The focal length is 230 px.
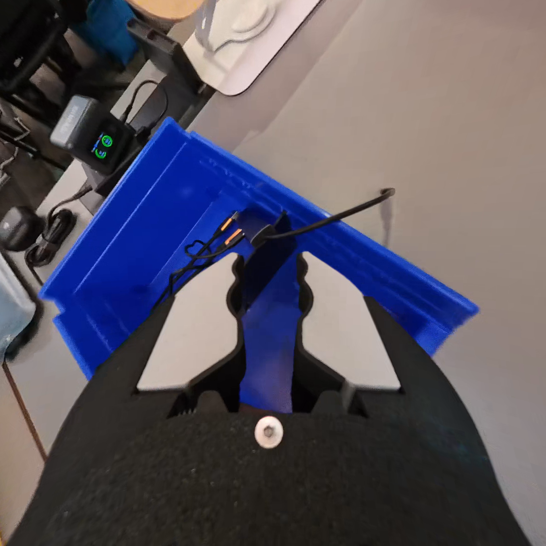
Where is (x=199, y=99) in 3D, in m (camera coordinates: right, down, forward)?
(-0.112, -0.266, 0.350)

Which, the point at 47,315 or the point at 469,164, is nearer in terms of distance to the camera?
the point at 469,164

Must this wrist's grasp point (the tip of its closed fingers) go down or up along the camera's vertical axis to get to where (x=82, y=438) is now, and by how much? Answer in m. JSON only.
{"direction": "down", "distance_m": 0.047}

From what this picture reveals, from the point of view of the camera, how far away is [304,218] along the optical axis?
0.175 meters

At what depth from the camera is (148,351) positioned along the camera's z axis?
7.1 cm

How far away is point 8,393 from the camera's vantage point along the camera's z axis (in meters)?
0.368

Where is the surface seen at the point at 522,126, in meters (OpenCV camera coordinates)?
(0.236, -0.138, 0.217)

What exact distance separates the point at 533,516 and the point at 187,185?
1.355ft

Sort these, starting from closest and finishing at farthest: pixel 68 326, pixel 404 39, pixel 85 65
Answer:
pixel 68 326 < pixel 404 39 < pixel 85 65

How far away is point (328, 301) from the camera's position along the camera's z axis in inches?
3.56

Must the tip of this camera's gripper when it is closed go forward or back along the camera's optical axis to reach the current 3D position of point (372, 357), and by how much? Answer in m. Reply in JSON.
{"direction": "back", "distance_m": 0.074}

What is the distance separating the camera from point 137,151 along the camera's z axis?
0.331 meters

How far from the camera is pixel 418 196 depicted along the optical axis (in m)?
0.233

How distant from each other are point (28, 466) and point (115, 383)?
1.563 feet

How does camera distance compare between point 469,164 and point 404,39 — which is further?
point 404,39

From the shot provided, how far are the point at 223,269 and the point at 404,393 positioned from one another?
0.082 metres

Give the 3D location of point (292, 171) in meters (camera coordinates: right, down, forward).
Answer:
(0.024, -0.125, 0.281)

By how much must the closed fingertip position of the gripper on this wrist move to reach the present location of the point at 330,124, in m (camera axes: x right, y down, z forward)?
(0.071, -0.170, 0.134)

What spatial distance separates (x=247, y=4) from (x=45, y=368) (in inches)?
24.40

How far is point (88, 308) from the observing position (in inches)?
9.36

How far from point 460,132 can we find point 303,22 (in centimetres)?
26.7

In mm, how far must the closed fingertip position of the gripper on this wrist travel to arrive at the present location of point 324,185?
164

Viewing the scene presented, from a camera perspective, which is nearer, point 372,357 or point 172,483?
point 172,483

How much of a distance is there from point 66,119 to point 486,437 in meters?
0.551

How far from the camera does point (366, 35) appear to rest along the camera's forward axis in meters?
0.284

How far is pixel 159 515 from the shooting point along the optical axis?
39mm

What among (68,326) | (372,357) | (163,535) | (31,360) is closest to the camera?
(163,535)
